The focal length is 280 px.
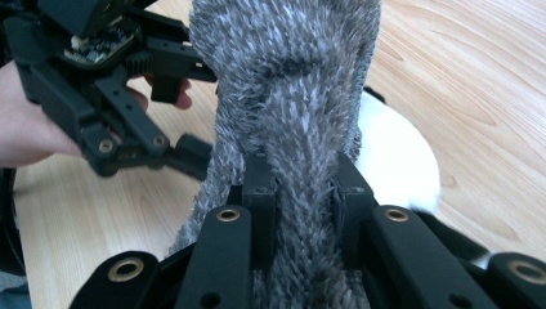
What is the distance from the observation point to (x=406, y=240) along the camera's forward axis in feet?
0.202

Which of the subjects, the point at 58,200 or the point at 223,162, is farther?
the point at 58,200

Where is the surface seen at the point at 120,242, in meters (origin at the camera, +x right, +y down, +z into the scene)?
(-0.137, 0.080, 0.251)

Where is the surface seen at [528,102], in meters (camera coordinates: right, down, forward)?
(0.213, -0.043, 0.231)

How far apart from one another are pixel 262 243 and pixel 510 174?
0.228 meters

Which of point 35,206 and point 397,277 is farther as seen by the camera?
point 35,206

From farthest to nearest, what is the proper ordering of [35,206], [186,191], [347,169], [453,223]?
1. [35,206]
2. [186,191]
3. [453,223]
4. [347,169]

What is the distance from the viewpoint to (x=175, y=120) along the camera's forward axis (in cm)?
29.9

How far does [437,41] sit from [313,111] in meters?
0.262

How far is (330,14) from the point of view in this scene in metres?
0.084

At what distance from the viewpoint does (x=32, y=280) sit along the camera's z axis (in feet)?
0.834

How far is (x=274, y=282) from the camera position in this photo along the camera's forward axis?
8.1cm

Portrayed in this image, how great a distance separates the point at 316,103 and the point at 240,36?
0.103 ft

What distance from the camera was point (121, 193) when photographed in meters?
0.273

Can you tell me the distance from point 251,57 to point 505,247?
0.721 feet

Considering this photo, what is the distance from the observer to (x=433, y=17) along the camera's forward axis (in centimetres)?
28.7

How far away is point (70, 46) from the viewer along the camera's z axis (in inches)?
5.39

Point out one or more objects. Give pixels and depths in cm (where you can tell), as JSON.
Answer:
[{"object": "pale wooden table", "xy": [470, 83], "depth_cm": 24.8}, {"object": "white plush toy", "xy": [395, 160]}]
